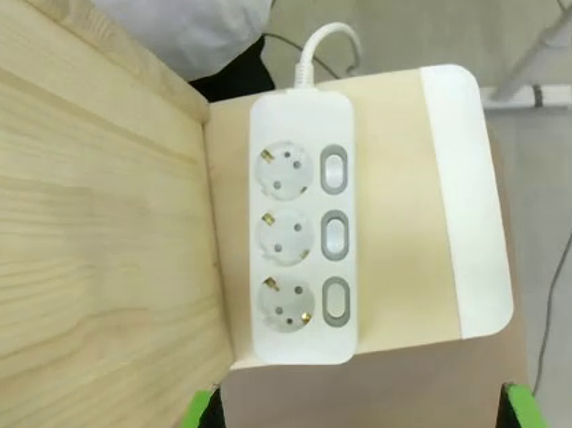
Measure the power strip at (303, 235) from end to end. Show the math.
Real span ≈ 17.8 cm
Edges: (301, 88), (305, 362)
Span in pixels = √((305 − 301)² + (362 − 88)²) = 274 px
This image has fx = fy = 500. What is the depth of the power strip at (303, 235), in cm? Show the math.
Distance = focal length × real span ÷ span in pixels = 500 × 17.8 ÷ 274 = 32.5 cm
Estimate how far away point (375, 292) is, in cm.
34.9
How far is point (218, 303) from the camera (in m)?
0.337
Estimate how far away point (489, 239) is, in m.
0.344
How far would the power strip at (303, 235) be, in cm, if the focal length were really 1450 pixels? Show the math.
Distance = focal length × real span ÷ span in pixels = 1450 × 17.8 ÷ 274 = 94.2 cm
